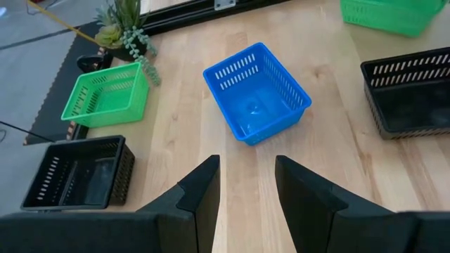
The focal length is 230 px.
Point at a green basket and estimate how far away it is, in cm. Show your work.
Pixel: (107, 101)
Endpoints: (68, 103), (148, 89)
Apparent span = √((148 - 68)² + (103 - 89)²) = 81 px
True span ≈ 15.5 cm
Distance = focal length × true span / apparent span = 230 × 15.5 / 81 = 44.0 cm
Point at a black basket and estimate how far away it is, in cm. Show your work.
Pixel: (83, 175)
Endpoints: (36, 174), (131, 171)
Apparent span = √((131 - 36)² + (174 - 171)²) = 95 px
True span ≈ 15.2 cm
Distance = focal length × true span / apparent span = 230 × 15.2 / 95 = 36.8 cm
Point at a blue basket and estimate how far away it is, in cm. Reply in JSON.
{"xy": [263, 100], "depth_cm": 39.0}
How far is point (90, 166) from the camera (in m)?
0.413
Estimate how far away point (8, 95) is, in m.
2.170
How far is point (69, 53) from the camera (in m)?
2.234
